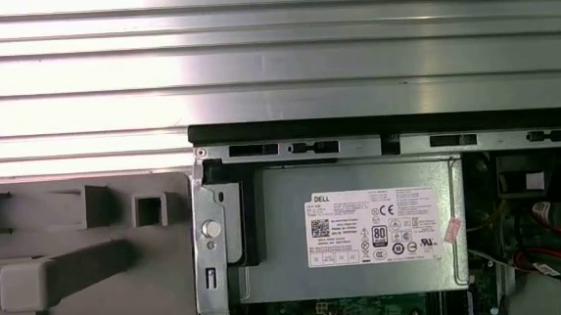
Question: The grey fixture is where the power-supply box @ column 361, row 231 needs to go. Does it have to move closer to the camera or farther from the camera?
Answer: farther

Question: Locate the power-supply box @ column 361, row 231 first; is the grey fixture on its left or right side in the image?
Answer: left

Question: Is the power-supply box @ column 361, row 231 too wide to be grasped by fingers that can open only to 100 millimeters? Reply YES or NO.
Answer: NO

